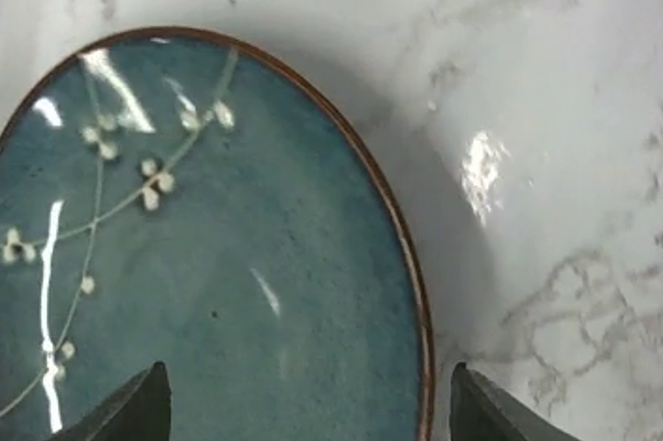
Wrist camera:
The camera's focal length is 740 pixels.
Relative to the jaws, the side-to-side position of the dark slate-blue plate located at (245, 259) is 2.2 cm left.
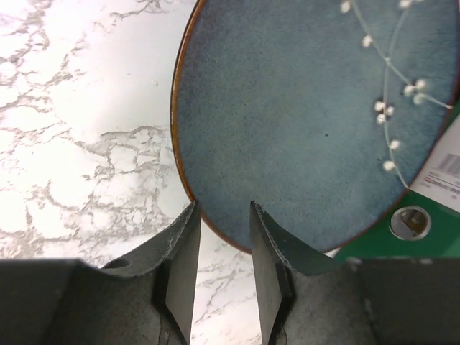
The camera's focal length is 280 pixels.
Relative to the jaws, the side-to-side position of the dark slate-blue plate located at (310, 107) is 5.7 cm right.
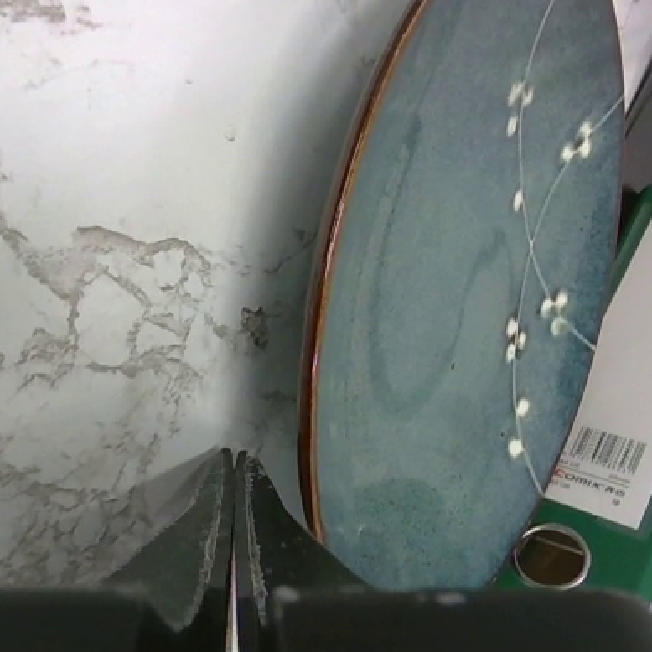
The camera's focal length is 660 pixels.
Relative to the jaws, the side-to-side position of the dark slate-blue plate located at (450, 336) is 7.0 cm right.
